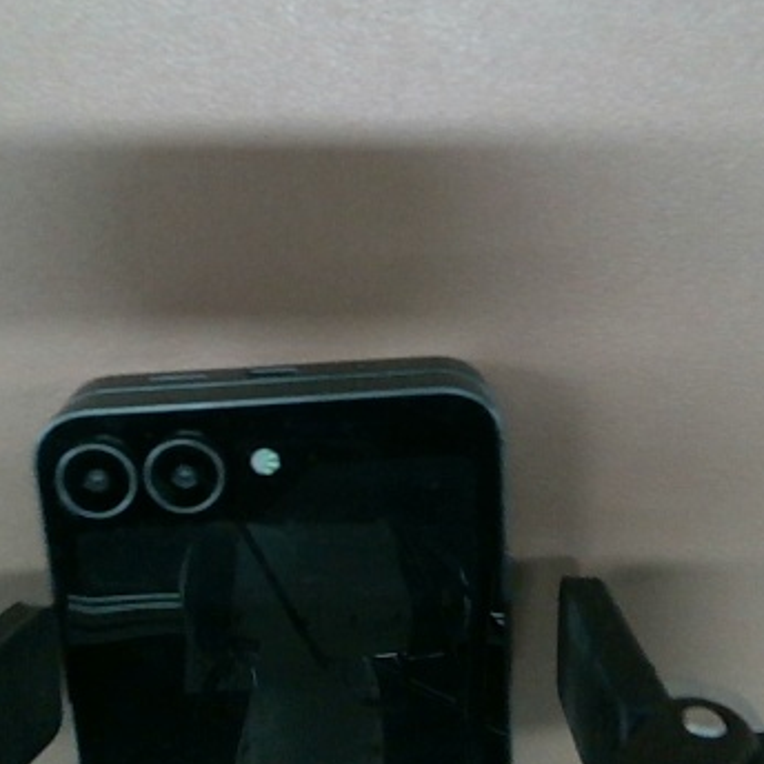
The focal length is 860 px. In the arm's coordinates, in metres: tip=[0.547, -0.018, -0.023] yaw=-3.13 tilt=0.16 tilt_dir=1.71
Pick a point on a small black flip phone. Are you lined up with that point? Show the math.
Small black flip phone: at (274, 571)
Going straight down, the gripper lands at: (306, 597)
Error right in the picture ≈ -0.003 m
Error up in the picture ≈ 0.025 m
Picture right, in the arm's axes = (cos(yaw), sin(yaw)) = (cos(-3.13), sin(-3.13)) = (-1.000, -0.012)
Picture up, in the arm's axes = (-sin(yaw), cos(yaw)) = (0.012, -1.000)
Move = error right * picture right + error up * picture up = -0.003 * (-1.000, -0.012) + 0.025 * (0.012, -1.000) = (0.003, -0.025) m
New position = tip + move = (0.547, -0.018) + (0.003, -0.025) = (0.550, -0.043) m
Length of the move = sqrt(0.003^2 + (-0.025)^2) = 0.025 m
Lined up (within 0.02 m)? 0.025 >= 0.02, so no
